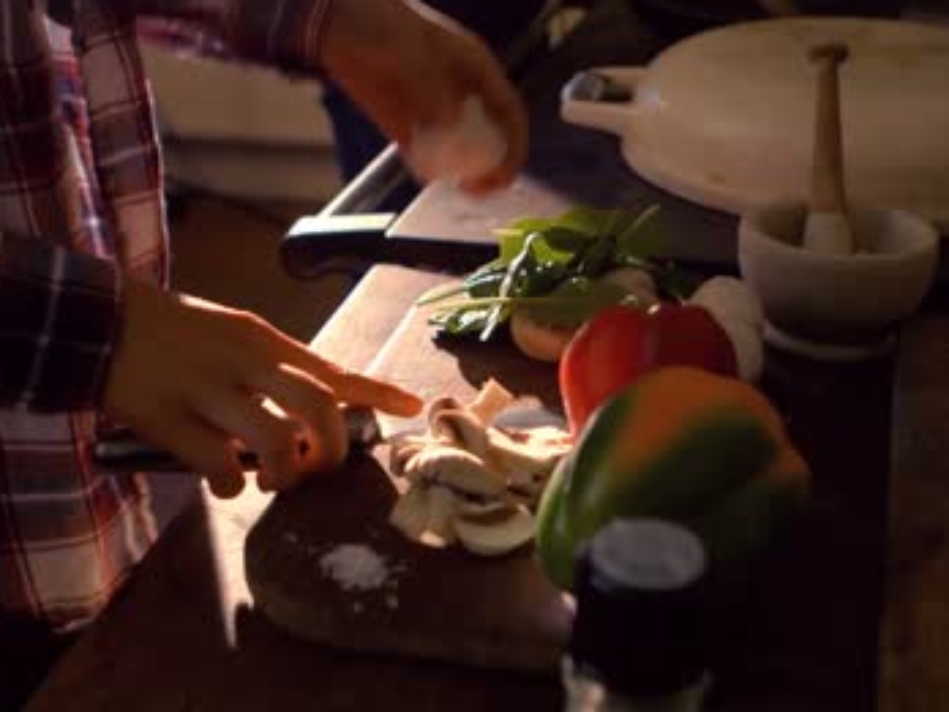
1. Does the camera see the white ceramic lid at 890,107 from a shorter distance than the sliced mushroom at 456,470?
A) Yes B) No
B
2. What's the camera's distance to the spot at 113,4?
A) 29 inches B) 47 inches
B
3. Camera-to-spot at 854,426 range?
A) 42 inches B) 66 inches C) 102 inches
A
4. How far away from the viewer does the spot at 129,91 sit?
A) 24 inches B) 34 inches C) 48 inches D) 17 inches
C
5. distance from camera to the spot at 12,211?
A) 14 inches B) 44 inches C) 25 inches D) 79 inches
B
